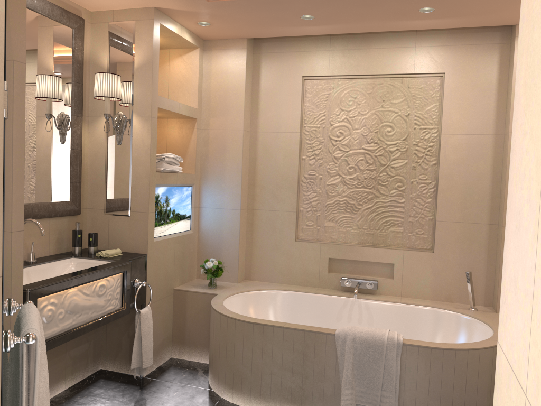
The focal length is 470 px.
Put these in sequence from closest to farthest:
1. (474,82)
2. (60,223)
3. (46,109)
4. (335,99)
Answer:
(46,109), (60,223), (474,82), (335,99)

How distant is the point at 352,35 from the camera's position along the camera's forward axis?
3.61m

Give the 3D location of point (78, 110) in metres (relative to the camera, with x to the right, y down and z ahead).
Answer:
(-1.27, -0.62, 3.11)

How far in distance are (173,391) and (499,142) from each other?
281 cm

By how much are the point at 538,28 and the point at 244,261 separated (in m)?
3.45

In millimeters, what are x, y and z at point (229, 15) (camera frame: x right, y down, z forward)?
(-279, -1278, 3196)

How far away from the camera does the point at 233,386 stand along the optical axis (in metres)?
2.90

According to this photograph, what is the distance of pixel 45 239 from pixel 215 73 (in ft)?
5.96

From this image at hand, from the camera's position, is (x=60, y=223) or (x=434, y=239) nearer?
(x=60, y=223)

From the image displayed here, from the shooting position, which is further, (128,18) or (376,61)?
(376,61)

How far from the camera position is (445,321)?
3.28 meters

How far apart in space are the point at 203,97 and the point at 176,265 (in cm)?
137

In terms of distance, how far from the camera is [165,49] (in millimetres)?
3832

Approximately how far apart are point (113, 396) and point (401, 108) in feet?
9.27

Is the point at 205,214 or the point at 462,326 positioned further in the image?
the point at 205,214

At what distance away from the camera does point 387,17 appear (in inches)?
122

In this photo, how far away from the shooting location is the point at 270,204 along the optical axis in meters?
3.86

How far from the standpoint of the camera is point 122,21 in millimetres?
3162

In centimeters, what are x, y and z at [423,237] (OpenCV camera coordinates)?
(115, 26, 354)

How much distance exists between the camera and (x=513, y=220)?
681 millimetres

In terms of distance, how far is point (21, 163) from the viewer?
1.78 m

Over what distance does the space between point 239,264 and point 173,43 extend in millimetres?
1822

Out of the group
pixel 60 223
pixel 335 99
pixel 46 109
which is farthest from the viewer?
pixel 335 99
